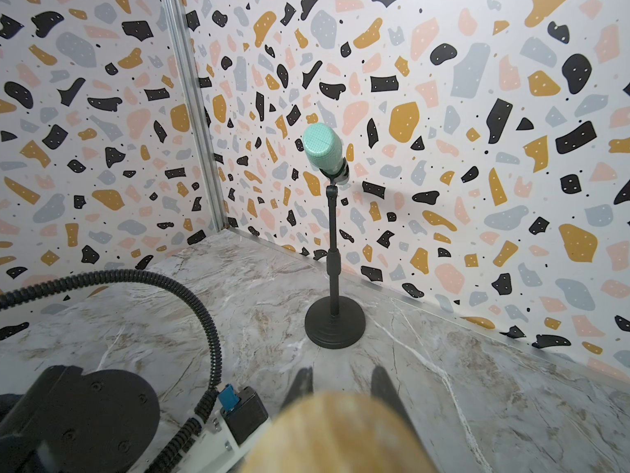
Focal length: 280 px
teleop check: sideways distance from claw to the round-based stand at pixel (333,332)? (in cm)
Answer: Left by 1.9 cm
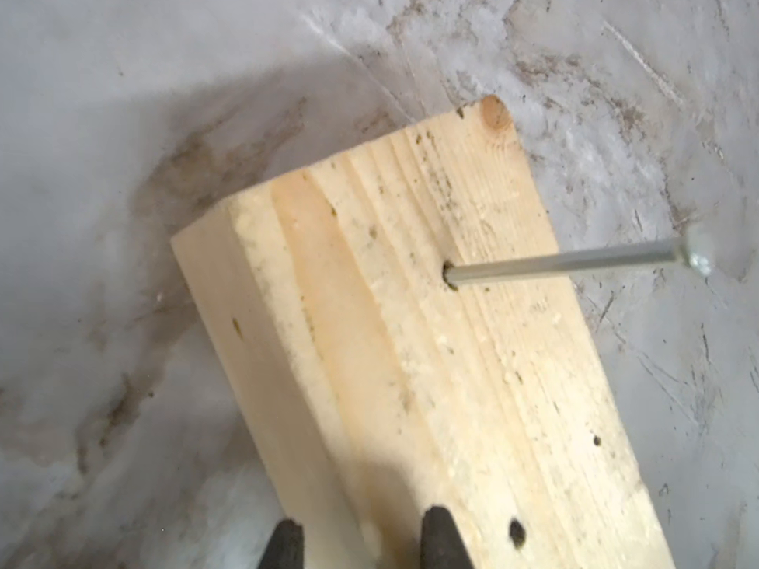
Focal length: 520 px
teleop check: sideways distance from claw to the wooden block? (in cm)
Answer: Right by 1.5 cm
